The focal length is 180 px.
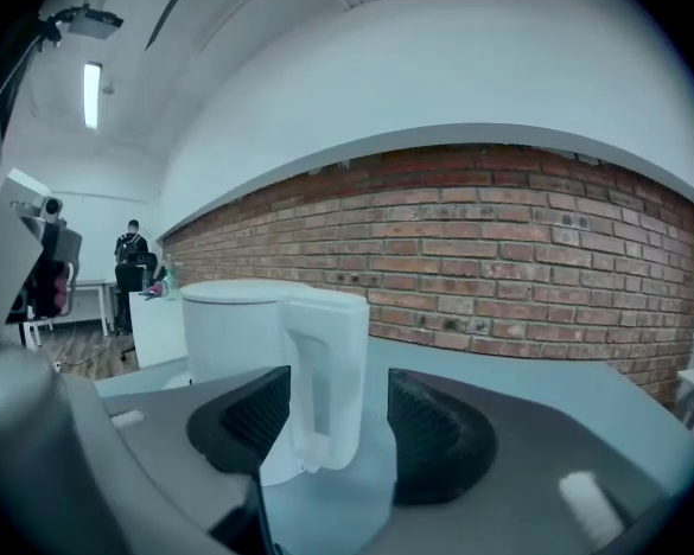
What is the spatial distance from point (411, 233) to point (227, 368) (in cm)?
59.1

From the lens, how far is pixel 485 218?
462mm

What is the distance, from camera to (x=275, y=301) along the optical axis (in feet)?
0.430

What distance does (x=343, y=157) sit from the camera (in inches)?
23.63

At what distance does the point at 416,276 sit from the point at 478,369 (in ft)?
1.076

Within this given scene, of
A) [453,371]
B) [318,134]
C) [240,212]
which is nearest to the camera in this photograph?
[453,371]

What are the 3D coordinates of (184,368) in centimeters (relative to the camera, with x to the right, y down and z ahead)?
(-38.1, 21.2, 30.0)

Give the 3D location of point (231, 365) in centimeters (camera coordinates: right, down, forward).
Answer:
(-10.0, 7.7, 12.9)

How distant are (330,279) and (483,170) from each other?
67.3cm

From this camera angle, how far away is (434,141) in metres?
0.463

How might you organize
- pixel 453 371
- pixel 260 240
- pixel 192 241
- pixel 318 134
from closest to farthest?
pixel 453 371, pixel 318 134, pixel 260 240, pixel 192 241

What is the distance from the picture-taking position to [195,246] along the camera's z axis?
4.537 ft

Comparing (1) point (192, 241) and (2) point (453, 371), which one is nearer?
(2) point (453, 371)

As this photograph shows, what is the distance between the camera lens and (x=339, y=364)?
0.119m

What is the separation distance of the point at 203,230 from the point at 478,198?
1873 mm

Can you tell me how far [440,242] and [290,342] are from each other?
1.791ft

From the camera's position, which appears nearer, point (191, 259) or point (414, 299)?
point (414, 299)

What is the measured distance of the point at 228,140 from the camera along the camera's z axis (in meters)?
0.885

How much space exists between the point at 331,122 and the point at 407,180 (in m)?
0.355

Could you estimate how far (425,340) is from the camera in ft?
1.806

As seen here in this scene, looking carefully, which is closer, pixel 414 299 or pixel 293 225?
pixel 414 299

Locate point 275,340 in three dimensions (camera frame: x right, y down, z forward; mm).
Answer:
(-58, 52, 135)

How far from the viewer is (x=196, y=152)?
47.68 inches
